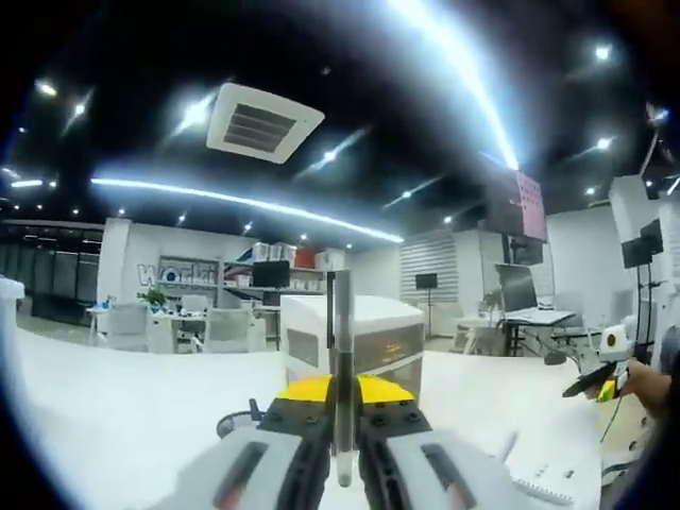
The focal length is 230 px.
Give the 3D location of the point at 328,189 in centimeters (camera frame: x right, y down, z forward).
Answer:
(-25.1, -128.8, 341.9)

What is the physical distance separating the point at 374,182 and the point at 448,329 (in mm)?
3491

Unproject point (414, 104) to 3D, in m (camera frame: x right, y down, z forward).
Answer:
(0.699, -1.645, 1.698)

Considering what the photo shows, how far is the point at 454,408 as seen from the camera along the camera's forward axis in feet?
1.267

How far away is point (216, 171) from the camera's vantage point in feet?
8.574

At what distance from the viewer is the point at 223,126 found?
4.963ft

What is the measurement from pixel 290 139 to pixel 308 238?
153.02 inches

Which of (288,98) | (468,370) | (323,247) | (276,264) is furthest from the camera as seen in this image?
(323,247)

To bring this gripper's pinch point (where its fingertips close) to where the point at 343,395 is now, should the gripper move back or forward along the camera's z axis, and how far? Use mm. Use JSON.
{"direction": "back", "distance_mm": 21}

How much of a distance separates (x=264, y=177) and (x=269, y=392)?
313.7cm

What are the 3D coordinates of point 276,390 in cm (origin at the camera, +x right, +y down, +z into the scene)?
(-18.6, 32.9, 53.2)

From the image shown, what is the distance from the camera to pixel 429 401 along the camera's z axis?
1.461 feet

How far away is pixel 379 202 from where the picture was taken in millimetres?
3847

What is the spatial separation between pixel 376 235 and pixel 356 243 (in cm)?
93.2

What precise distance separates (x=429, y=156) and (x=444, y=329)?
11.964ft

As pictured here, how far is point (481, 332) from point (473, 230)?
125.31 inches

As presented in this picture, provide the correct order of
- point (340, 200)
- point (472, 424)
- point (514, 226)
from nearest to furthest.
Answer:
point (472, 424) → point (514, 226) → point (340, 200)

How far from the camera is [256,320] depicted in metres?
2.478

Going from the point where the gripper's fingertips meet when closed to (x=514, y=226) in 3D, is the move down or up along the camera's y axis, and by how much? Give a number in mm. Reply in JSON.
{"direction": "up", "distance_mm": 245}

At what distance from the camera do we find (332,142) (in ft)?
7.704

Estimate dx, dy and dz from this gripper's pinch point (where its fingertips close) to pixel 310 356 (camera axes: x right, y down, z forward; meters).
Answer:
(-0.047, 0.076, 0.185)

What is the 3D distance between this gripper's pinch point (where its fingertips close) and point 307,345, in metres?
0.210

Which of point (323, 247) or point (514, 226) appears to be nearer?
point (514, 226)

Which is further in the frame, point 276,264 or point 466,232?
point 466,232

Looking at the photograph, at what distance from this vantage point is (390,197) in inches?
144.86

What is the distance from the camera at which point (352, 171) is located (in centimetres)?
295.3
